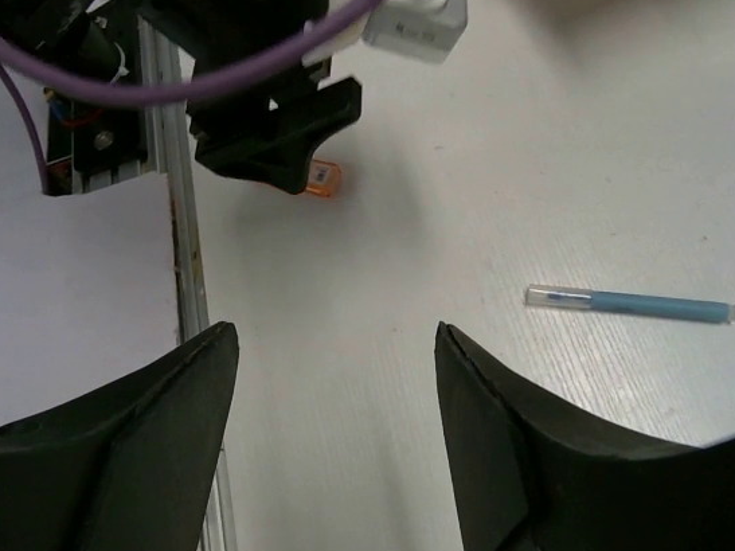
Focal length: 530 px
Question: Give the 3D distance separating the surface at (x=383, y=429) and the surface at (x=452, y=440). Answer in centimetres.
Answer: 21.9 centimeters

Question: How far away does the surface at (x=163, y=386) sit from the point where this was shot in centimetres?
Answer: 9.6 centimeters

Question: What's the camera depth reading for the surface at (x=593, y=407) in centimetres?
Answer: 31.6 centimeters

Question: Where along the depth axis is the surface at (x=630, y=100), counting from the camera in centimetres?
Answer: 38.0 centimeters

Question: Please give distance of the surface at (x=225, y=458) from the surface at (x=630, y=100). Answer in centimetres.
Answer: 38.3 centimeters

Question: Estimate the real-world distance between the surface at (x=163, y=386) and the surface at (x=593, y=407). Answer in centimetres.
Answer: 28.6 centimeters

